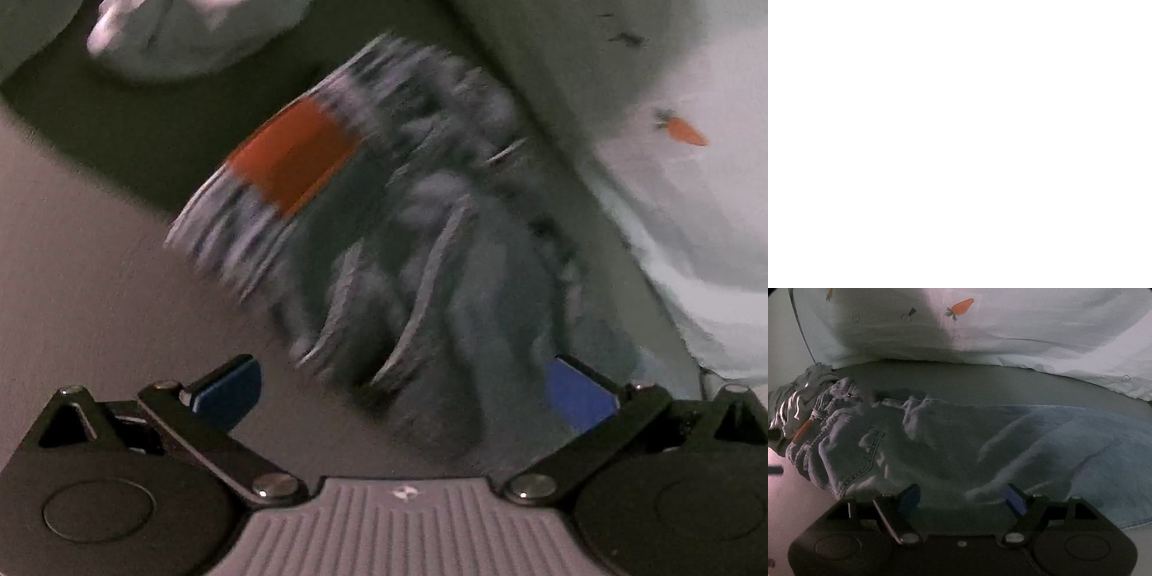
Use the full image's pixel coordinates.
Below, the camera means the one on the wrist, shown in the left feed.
Query: Range to the orange label @ column 295, row 152, in centimeters?
Result: 18.7 cm
Query: Range to the jeans @ column 405, row 210, in centimeters?
Result: 22.8 cm
Query: open gripper how much for the orange label @ column 295, row 152, in centimeters?
Result: 4.0 cm
